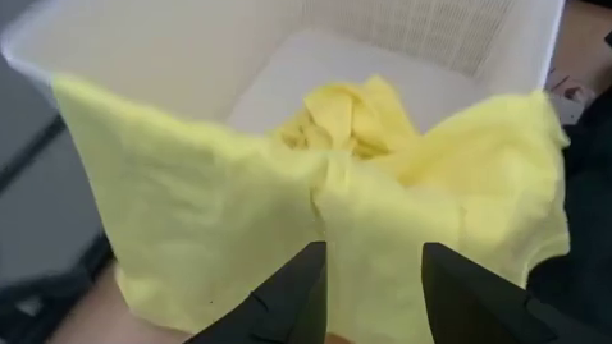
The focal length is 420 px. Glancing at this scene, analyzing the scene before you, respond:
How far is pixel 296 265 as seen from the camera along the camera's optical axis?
8.8 cm

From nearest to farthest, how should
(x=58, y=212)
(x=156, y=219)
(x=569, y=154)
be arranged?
1. (x=156, y=219)
2. (x=569, y=154)
3. (x=58, y=212)

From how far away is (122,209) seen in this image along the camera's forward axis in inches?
9.87

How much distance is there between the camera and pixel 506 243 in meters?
0.17

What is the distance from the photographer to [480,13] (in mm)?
454

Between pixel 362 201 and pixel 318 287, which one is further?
pixel 362 201

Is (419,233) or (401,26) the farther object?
(401,26)

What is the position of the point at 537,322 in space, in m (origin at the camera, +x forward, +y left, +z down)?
(0.061, -0.036, 0.024)

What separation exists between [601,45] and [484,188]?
1.787ft

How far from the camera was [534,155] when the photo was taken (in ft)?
0.60

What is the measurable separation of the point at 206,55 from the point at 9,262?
277 mm

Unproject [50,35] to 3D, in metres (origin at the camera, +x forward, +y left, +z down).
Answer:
(0.265, 0.154, -0.083)

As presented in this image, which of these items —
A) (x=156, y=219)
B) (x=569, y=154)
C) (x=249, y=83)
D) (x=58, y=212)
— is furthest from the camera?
(x=249, y=83)

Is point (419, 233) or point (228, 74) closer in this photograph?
point (419, 233)

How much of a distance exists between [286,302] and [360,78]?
483 millimetres

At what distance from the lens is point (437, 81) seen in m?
0.52

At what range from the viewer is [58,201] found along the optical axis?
17.97 inches

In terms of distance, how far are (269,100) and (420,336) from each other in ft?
1.21

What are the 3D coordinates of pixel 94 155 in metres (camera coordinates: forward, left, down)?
(0.223, 0.109, -0.008)

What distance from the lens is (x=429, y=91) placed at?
512 mm

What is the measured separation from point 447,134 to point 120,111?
0.17m

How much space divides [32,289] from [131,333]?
3.48 inches

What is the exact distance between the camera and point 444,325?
86mm
